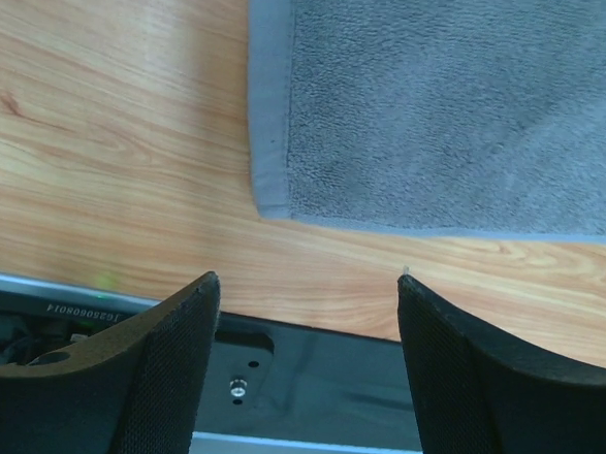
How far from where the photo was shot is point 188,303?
11.1 cm

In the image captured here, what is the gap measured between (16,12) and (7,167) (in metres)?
0.060

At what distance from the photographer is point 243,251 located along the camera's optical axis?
194 millimetres

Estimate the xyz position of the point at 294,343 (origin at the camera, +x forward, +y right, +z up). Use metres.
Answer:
(0.235, -0.005, -0.068)

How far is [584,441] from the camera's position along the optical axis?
0.051m

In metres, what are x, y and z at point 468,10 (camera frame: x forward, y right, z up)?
(0.137, 0.057, 0.075)

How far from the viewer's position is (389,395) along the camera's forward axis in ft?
0.892

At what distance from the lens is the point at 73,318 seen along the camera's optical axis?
0.663 feet

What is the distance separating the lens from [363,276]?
209 millimetres

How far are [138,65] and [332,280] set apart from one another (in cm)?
13.0

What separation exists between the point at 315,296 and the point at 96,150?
0.408 ft

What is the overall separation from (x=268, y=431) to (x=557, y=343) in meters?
0.205

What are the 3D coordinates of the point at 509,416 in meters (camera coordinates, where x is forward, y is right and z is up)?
(0.064, 0.033, -0.031)

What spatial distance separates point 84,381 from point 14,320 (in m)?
0.180

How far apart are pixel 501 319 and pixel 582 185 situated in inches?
3.67

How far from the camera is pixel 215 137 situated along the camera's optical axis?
15.9 centimetres

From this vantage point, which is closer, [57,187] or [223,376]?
[57,187]

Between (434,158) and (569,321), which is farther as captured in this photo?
(569,321)

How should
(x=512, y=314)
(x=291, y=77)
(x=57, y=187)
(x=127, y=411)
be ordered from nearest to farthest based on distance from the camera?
(x=127, y=411)
(x=291, y=77)
(x=57, y=187)
(x=512, y=314)

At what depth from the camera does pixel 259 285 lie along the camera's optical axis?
0.208m

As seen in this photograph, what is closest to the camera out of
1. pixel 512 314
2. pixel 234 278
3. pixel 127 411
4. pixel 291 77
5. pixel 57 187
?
pixel 127 411

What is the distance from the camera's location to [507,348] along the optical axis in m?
0.081

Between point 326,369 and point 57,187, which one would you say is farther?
point 326,369
